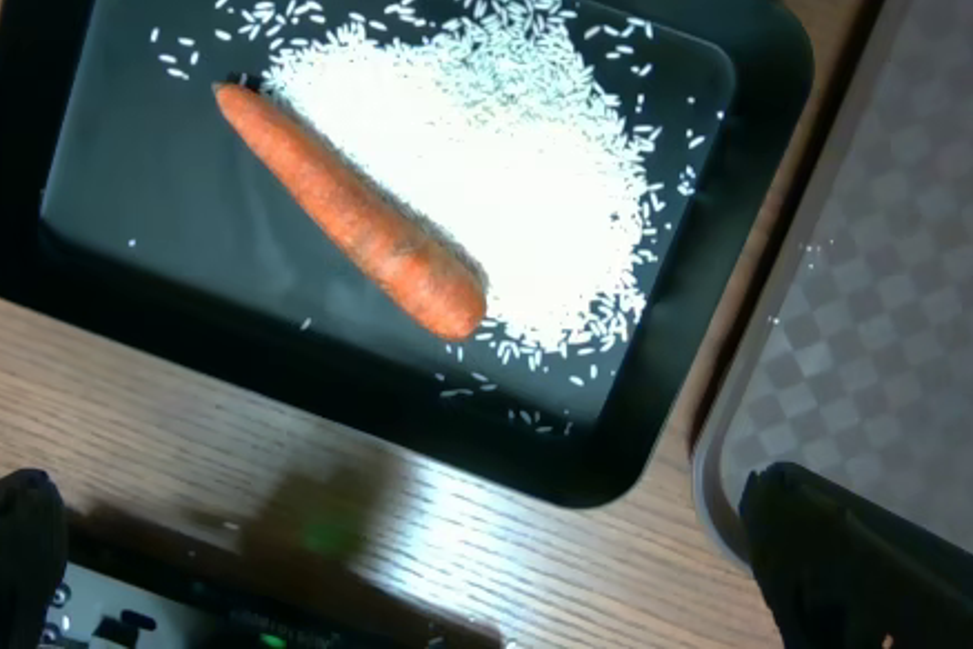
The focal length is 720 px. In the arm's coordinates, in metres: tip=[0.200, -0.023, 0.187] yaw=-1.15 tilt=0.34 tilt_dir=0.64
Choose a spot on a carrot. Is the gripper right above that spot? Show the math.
Carrot: pixel (429, 283)
Where the gripper would land: (430, 284)
Gap right in the image ~ 0.000 m
Gap up in the image ~ 0.001 m
Image right, in the arm's axes = (cos(yaw), sin(yaw)) = (cos(-1.15), sin(-1.15)) = (0.408, -0.913)
Image up, in the arm's axes = (-sin(yaw), cos(yaw)) = (0.913, 0.408)
Move = gap right * image right + gap up * image up = 0.000 * (0.408, -0.913) + 0.001 * (0.913, 0.408) = (0.001, 0.000) m
New position = tip + move = (0.200, -0.023) + (0.001, 0.000) = (0.201, -0.023) m
Length of the move = sqrt(0.001**2 + 0.000**2) = 0.001 m
Lined up (within 0.02 m)? 0.001 < 0.02, so yes
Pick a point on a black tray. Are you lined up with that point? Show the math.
Black tray: pixel (105, 214)
Where the gripper would land: (430, 284)
Gap right in the image ~ -0.137 m
Gap up in the image ~ 0.022 m
Image right, in the arm's axes = (cos(yaw), sin(yaw)) = (cos(-1.15), sin(-1.15)) = (0.408, -0.913)
Image up, in the arm's axes = (-sin(yaw), cos(yaw)) = (0.913, 0.408)
Move = gap right * image right + gap up * image up = -0.137 * (0.408, -0.913) + 0.022 * (0.913, 0.408) = (-0.036, 0.134) m
New position = tip + move = (0.200, -0.023) + (-0.036, 0.134) = (0.164, 0.111) m
Length of the move = sqrt((-0.036)**2 + 0.134**2) = 0.139 m
Lined up (within 0.02 m)? 0.139 >= 0.02, so no
